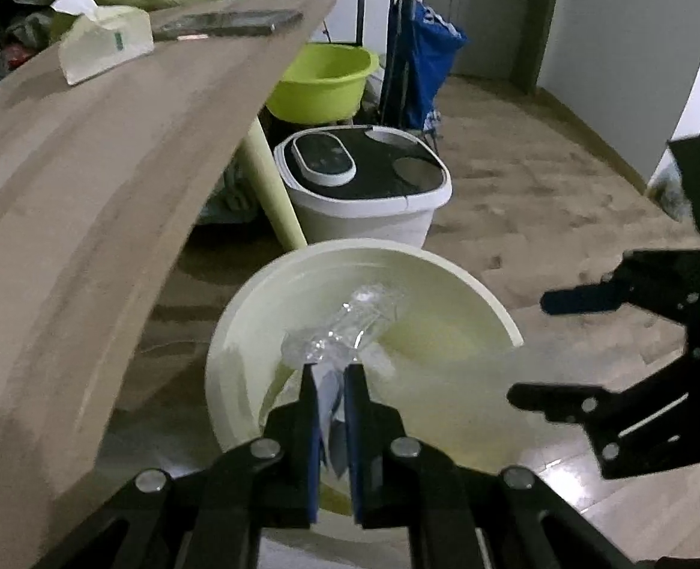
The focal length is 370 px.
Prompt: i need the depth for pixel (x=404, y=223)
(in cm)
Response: about 83.3 centimetres

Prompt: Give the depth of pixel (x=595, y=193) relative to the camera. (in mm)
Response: about 1391 millimetres

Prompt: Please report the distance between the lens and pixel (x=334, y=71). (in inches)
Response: about 43.7 inches

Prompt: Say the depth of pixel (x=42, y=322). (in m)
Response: about 0.096 metres

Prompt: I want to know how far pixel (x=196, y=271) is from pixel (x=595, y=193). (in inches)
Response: about 66.1 inches

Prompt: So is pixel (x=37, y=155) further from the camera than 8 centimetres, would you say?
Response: yes

